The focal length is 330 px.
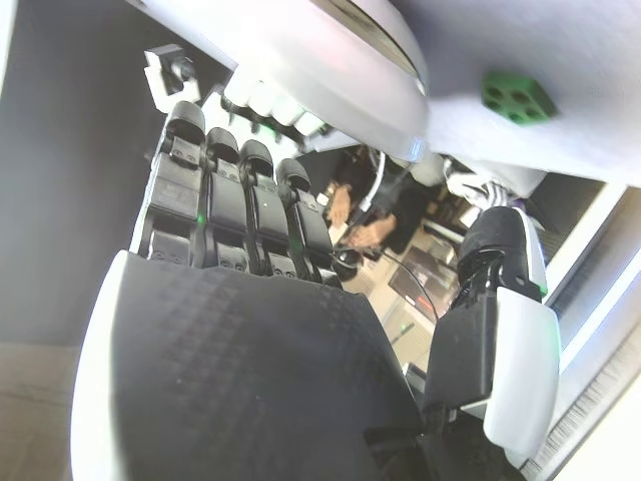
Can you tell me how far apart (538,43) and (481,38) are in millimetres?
37

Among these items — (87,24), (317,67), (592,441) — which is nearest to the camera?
(317,67)

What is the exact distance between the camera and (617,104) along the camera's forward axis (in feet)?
0.620

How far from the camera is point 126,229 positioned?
3.220ft

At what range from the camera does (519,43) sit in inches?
7.44

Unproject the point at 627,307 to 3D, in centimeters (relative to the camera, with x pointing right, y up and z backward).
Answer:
(36.9, -5.3, -40.0)

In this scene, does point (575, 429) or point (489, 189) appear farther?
point (489, 189)

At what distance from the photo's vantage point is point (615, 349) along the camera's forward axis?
394 mm

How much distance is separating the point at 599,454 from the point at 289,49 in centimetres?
51.0

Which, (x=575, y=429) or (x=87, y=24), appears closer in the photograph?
(x=575, y=429)

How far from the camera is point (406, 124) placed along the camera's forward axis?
0.597ft

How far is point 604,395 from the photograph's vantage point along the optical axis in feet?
1.267

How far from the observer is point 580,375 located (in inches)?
16.27

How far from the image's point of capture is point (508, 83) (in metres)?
0.221

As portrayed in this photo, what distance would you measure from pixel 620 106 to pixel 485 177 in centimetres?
86.6

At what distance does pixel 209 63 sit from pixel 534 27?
2.755ft

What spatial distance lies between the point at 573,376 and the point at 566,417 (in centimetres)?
5.2

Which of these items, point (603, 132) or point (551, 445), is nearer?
point (603, 132)

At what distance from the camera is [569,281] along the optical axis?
1.536 feet

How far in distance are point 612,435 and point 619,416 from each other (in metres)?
0.023

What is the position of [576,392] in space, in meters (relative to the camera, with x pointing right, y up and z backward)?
(0.311, -0.162, -0.410)

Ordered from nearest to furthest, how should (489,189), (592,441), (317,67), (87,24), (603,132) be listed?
(317,67) < (603,132) < (592,441) < (87,24) < (489,189)

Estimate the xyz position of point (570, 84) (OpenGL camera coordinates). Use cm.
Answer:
(14.6, 10.9, -19.7)
